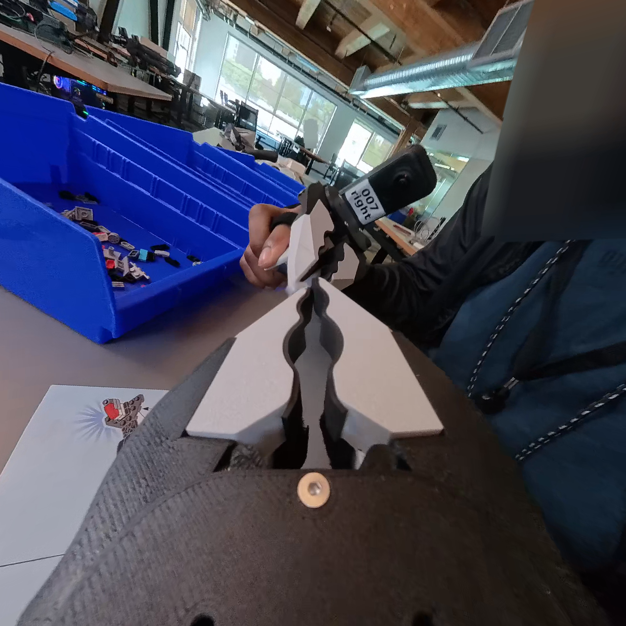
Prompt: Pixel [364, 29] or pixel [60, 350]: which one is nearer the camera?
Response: Pixel [60, 350].

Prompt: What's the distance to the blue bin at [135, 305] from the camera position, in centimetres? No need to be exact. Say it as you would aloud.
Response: Twenty centimetres.

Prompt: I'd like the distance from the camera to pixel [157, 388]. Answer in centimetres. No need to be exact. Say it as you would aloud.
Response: Twenty-one centimetres.

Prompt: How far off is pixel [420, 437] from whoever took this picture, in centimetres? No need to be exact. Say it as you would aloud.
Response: Six centimetres.

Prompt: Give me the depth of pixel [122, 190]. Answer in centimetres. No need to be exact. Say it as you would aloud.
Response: Thirty-six centimetres.

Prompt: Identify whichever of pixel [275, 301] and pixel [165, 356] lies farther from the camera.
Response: Pixel [275, 301].

